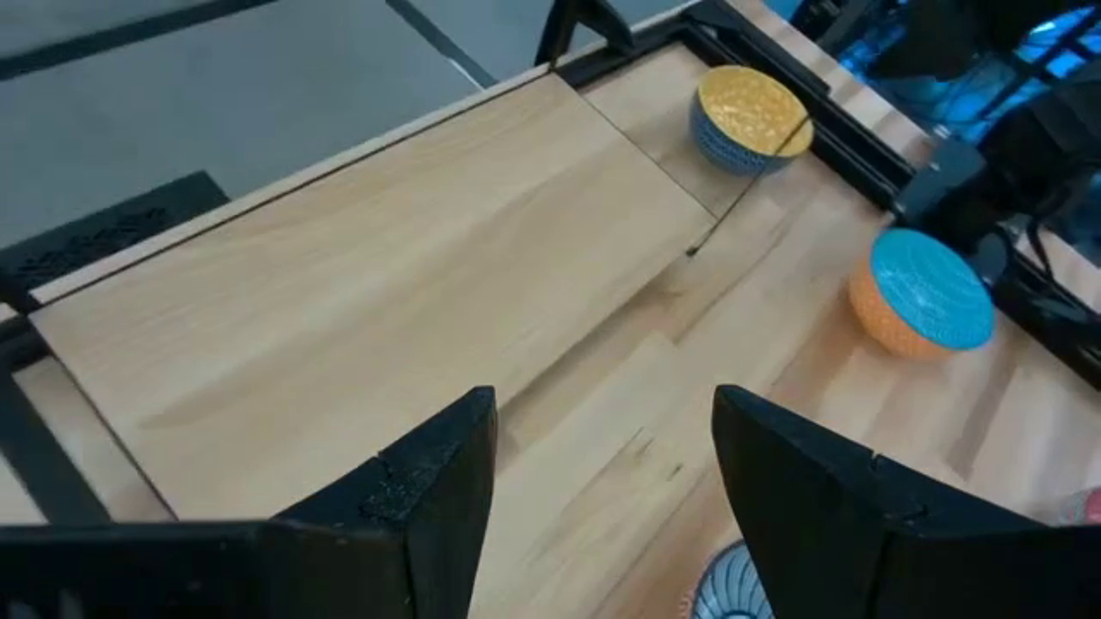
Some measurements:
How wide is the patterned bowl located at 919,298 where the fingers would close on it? Measured across, the patterned bowl located at 919,298 comes to 11.4 cm.
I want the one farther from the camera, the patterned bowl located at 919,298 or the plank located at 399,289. Between the patterned bowl located at 919,298 and the plank located at 399,289, the object deeper in the scene is the patterned bowl.
